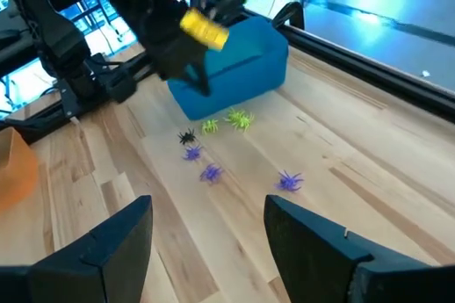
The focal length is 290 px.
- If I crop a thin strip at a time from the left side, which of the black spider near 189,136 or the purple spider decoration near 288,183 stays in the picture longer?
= the purple spider decoration
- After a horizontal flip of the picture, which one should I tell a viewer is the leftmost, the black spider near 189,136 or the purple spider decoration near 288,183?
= the purple spider decoration
